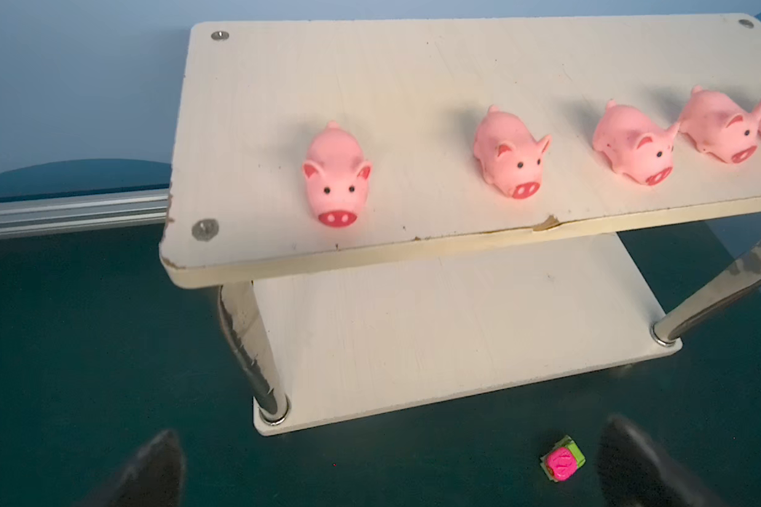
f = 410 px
**Question:** If the small pink plastic toy pig at (335, 168) should be pushed away from the smooth pink pig at (721, 127), do the fingers go on its left or right side in the camera image?
**Answer:** right

**Question:** To crop away whatever lies beyond the small pink plastic toy pig at (335, 168), on the side opposite the smooth pink pig at (721, 127), which edge of the image would you trim, left or right?
**Answer:** left

